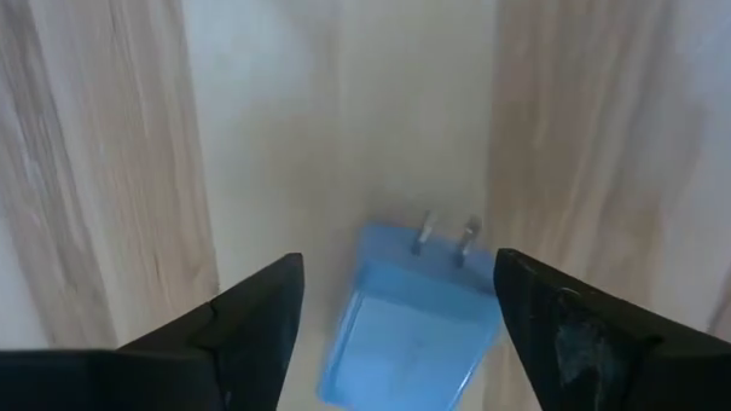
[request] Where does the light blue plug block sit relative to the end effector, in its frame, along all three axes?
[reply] 0.1 cm to the right, 1.9 cm down and 0.5 cm back
